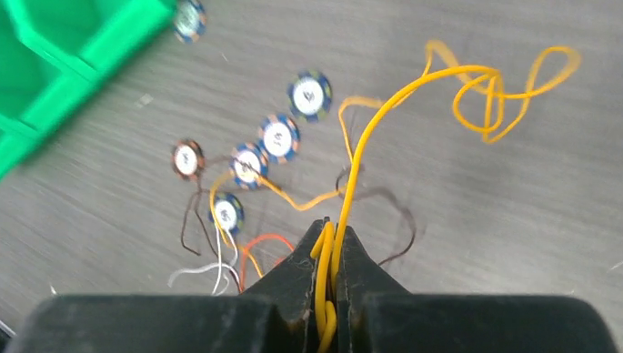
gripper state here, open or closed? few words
closed, jaws together
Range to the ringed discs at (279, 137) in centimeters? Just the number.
33.9
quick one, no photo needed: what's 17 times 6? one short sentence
17 times 6 is 102.
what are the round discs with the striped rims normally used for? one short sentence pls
They look like poker chips, which are used for placing bets in games.
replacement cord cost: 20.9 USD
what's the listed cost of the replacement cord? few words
20.9 USD
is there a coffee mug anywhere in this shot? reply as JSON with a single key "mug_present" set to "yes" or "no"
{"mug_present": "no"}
